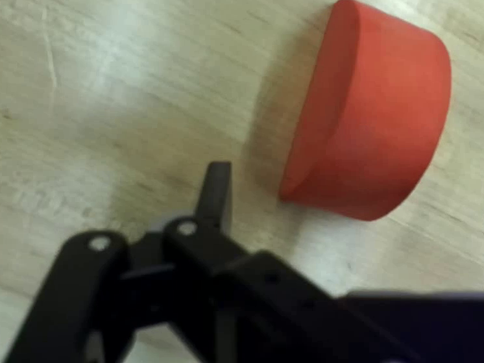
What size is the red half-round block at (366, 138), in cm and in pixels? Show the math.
Actual span ≈ 7.3 cm
Edge pixels: (343, 215), (402, 20)
Apparent span = sqrt((402 - 343)^2 + (215 - 20)^2) = 204 px
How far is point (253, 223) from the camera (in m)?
0.187
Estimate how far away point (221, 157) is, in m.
0.184
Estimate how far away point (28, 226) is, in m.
0.166
